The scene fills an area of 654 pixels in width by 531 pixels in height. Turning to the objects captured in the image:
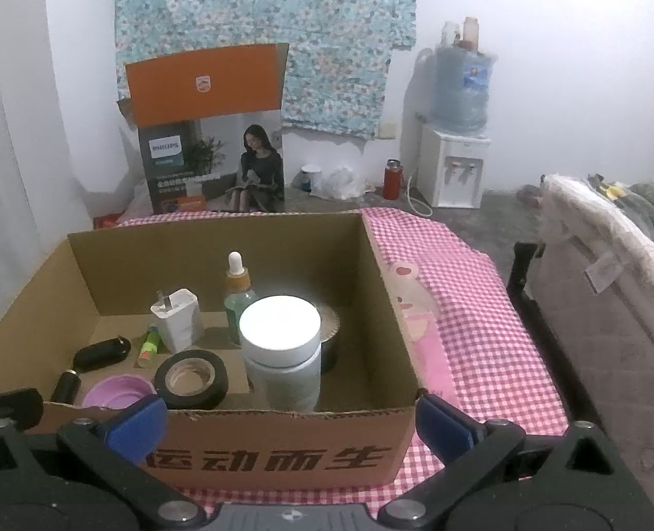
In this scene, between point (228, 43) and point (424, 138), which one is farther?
point (424, 138)

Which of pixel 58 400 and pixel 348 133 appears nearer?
pixel 58 400

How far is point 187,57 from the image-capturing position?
95.5 cm

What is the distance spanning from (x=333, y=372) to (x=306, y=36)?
168.0cm

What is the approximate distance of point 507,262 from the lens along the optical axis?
1.460 metres

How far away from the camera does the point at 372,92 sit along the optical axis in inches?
68.45

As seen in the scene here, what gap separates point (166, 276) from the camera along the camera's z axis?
390mm

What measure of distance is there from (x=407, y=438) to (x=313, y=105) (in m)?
1.773

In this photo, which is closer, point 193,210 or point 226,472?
point 226,472

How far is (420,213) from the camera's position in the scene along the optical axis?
174.0 cm

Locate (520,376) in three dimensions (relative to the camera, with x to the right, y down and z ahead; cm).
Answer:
(19.5, 10.4, 34.3)

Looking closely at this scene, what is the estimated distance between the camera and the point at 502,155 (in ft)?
6.264

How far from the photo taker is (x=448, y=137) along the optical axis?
1.631 meters

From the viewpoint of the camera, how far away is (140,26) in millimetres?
1433

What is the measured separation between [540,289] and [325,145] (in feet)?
4.463

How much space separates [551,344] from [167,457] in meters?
0.731

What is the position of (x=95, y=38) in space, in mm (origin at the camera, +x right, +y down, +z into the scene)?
(-959, -1023, 1265)
